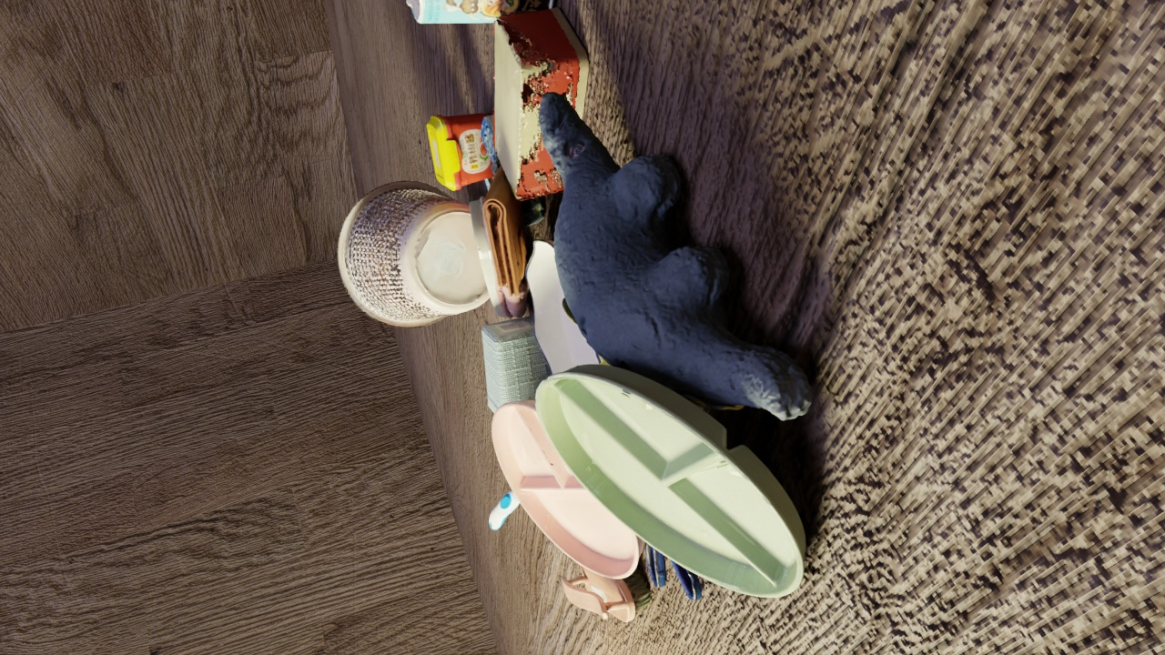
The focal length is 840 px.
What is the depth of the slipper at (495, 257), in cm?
103.5
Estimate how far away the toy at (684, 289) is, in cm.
61.4
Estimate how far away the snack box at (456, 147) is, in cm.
106.6
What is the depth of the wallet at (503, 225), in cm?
87.2
